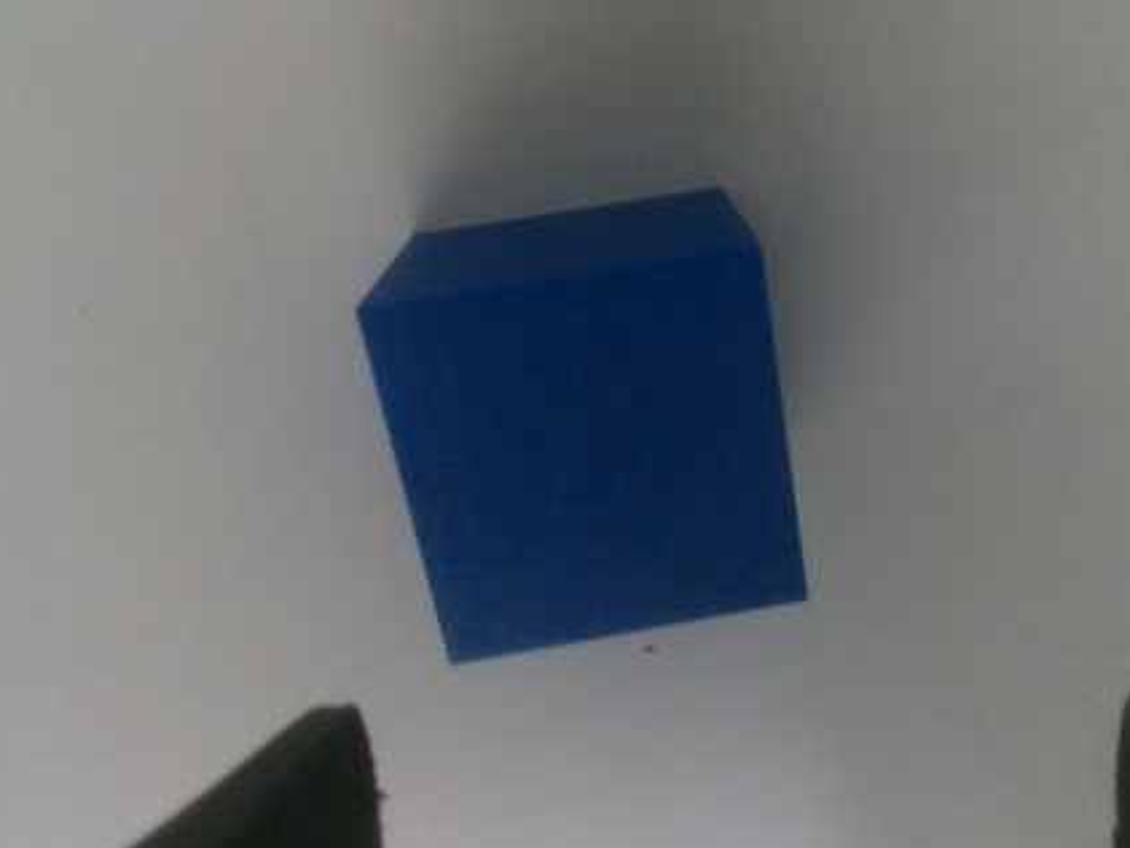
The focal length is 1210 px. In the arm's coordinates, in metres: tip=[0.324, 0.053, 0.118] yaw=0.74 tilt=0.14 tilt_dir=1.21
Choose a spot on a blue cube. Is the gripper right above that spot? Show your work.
Blue cube: pixel (565, 326)
Spot straight below the gripper: (708, 633)
Offset right in the picture ~ -0.015 m
Offset up in the picture ~ 0.041 m
Picture right, in the arm's axes = (cos(yaw), sin(yaw)) = (cos(0.74), sin(0.74)) = (0.738, 0.674)
Picture up, in the arm's axes = (-sin(yaw), cos(yaw)) = (-0.674, 0.738)
Move = offset right * picture right + offset up * picture up = -0.015 * (0.738, 0.674) + 0.041 * (-0.674, 0.738) = (-0.039, 0.020) m
New position = tip + move = (0.324, 0.053) + (-0.039, 0.020) = (0.285, 0.073) m
Distance to move = sqrt((-0.039)**2 + 0.020**2) = 0.044 m
Lined up (within 0.02 m)? 0.044 >= 0.02, so no
